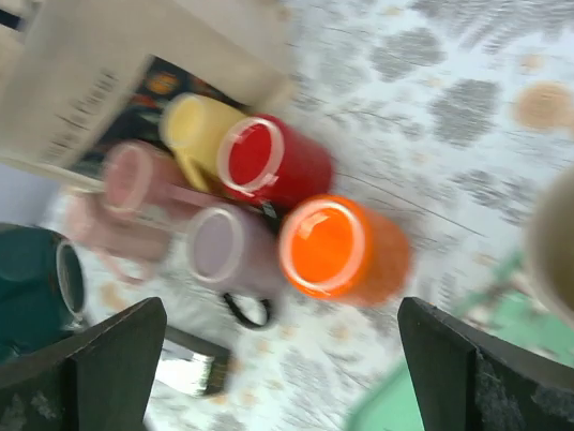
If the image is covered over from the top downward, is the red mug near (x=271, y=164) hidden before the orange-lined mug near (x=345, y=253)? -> yes
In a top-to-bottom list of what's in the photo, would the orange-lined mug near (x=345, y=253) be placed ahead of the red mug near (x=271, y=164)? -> no
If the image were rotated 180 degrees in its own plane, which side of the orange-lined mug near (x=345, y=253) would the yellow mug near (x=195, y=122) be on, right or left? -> right
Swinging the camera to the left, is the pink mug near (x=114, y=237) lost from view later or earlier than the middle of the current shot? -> later
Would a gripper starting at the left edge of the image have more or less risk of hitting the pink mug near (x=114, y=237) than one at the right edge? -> more
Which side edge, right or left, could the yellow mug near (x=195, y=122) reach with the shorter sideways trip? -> left
